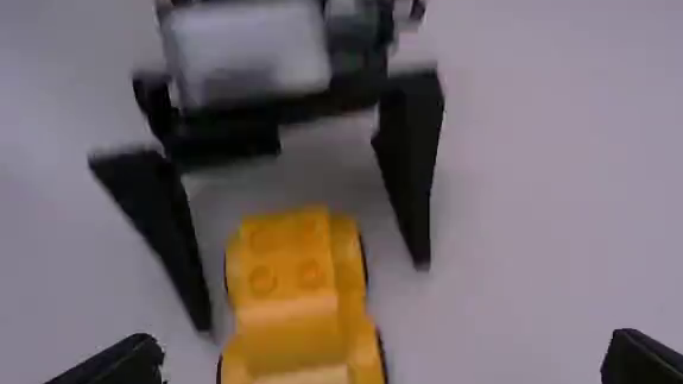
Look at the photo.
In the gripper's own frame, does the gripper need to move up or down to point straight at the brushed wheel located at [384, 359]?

down

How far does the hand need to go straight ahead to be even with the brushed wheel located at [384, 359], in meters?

0.065

